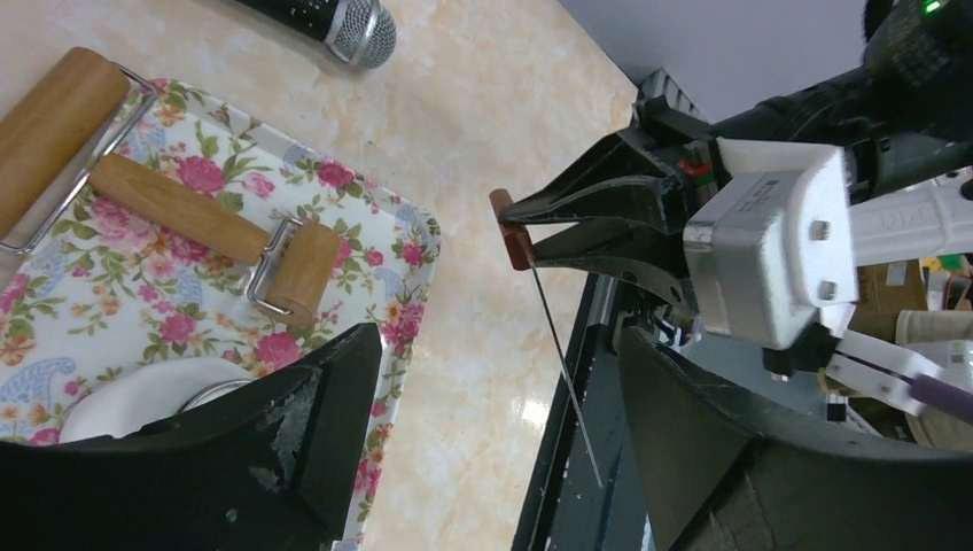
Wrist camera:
A straight line from the wooden two-ended roller near <55, 119> to the wooden handle near <153, 195> would be 54 mm long.
To fit around the wooden handle near <153, 195>, the fingers should spread 24 mm.
